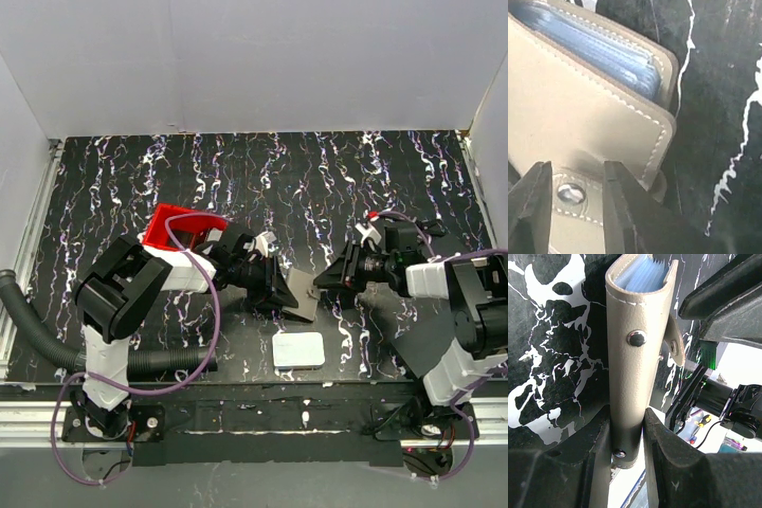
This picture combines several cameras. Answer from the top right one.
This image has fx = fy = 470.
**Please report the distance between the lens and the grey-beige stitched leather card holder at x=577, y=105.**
The grey-beige stitched leather card holder at x=577, y=105 sits 0.159m from the camera.

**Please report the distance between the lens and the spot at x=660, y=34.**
The spot at x=660, y=34 sits 0.153m from the camera.

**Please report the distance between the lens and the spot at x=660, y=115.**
The spot at x=660, y=115 sits 0.143m from the camera.

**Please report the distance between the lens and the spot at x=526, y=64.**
The spot at x=526, y=64 sits 0.164m from the camera.

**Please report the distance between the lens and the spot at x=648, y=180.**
The spot at x=648, y=180 sits 0.158m from the camera.

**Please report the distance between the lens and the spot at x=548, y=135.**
The spot at x=548, y=135 sits 0.175m from the camera.

